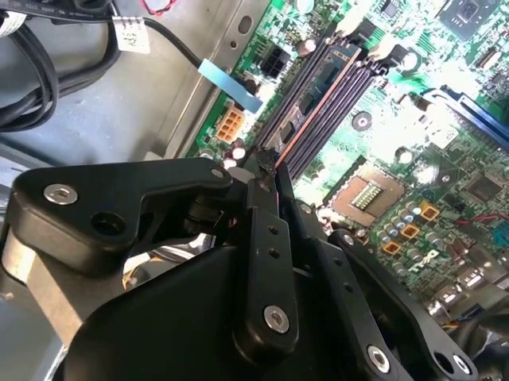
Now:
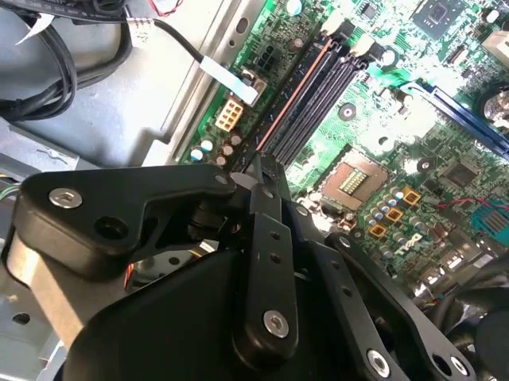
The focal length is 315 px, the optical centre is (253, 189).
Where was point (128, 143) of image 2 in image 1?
[119, 154]
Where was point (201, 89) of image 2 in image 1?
[199, 96]
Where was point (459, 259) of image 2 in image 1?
[478, 277]
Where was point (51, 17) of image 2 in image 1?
[22, 16]
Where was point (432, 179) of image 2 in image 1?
[452, 193]
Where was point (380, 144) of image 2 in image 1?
[397, 156]
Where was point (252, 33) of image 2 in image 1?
[257, 34]
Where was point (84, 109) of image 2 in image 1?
[70, 118]
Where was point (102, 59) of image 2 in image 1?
[88, 62]
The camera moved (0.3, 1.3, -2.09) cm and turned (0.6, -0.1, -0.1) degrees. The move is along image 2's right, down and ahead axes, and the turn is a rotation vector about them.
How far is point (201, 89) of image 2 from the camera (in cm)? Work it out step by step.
Match in image 1: (199, 96)
Lens distortion: small
With the camera's turn undone = (199, 96) rotated by (-0.6, 0.1, 0.1) degrees = (200, 100)
Shift in y = 100 − 89 = 11 px
Pixels from centre = 100 − 189 = -89 px
Depth = (focal length × move down − pixels from centre × move ahead) / shift = (315 × 1.3 − (-89) × (-2.09)) / 11 = (409.5 − 186.01) / 11 = 223.49 / 11 = 20.3 cm
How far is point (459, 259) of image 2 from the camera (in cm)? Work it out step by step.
Match in image 1: (478, 277)
Lens distortion: small
With the camera's turn undone = (478, 277) rotated by (-0.6, 0.1, 0.1) degrees = (479, 281)
Shift in y = 281 − 259 = 22 px
Pixels from centre = 281 − 189 = 92 px
Depth = (focal length × move down − pixels from centre × move ahead) / shift = (315 × 1.3 − 92 × (-2.09)) / 22 = (409.5 − (-192.28)) / 22 = 601.78 / 22 = 27.4 cm
